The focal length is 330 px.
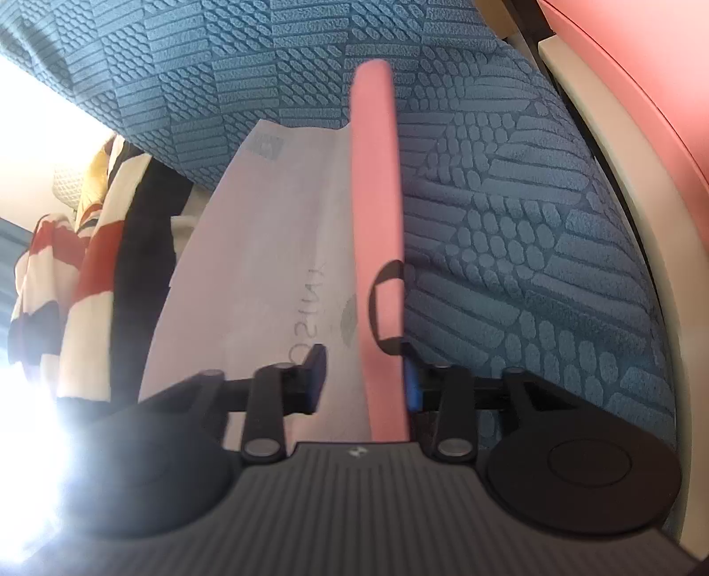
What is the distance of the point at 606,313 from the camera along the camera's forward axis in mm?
97

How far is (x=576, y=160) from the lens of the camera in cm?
12.7

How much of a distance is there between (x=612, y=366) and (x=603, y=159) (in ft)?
0.356

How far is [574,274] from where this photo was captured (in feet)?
0.366

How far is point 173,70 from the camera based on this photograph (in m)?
0.211

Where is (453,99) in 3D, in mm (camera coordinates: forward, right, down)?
(193, 64, -114)

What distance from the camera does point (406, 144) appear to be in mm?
208

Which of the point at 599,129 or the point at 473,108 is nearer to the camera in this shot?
the point at 599,129

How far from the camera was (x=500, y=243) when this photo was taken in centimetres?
14.0

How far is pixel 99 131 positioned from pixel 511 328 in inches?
61.01

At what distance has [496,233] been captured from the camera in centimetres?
14.5

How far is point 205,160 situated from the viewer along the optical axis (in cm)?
29.1

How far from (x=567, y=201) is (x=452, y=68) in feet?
0.449

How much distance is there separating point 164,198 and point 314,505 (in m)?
0.359

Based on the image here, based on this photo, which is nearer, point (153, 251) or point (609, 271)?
point (609, 271)

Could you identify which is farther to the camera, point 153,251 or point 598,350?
point 153,251

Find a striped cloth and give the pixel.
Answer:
[89, 265]

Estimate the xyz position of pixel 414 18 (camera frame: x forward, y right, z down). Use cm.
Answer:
(17.1, 3.8, -16.8)
